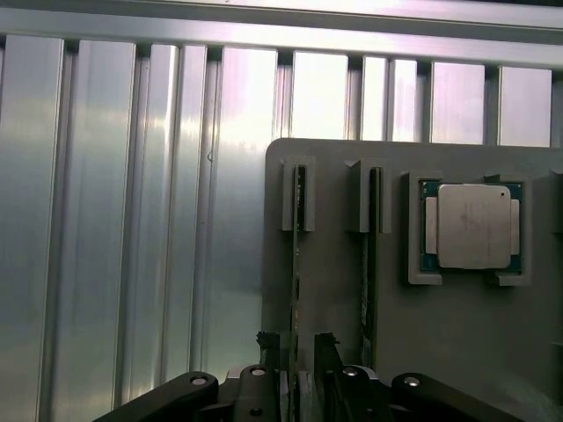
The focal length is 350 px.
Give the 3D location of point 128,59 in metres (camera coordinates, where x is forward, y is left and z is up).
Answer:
(0.192, 0.085, 0.087)

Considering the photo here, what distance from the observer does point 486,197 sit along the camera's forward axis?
173 millimetres

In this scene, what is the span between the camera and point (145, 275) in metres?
0.19

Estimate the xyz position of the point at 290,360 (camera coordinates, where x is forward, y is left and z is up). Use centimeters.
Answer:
(17.0, -0.5, -7.1)

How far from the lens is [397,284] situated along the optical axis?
7.21 inches

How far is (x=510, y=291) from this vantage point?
0.18 meters

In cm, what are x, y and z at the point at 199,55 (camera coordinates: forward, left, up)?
(19.3, 4.6, 8.9)

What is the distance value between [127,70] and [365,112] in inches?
5.31

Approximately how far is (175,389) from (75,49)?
193mm

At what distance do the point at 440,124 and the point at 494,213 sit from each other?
0.189 ft

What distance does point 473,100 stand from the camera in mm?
196

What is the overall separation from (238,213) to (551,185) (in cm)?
17.3

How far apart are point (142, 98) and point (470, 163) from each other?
0.18 m

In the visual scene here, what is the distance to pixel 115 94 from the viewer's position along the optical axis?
0.19 metres

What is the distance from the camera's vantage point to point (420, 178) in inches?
6.90

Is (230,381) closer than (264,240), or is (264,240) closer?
(230,381)

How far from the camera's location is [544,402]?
0.607 feet

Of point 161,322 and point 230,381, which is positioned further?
point 161,322

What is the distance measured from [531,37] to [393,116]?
0.315ft

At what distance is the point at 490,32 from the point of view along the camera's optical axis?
7.86 inches
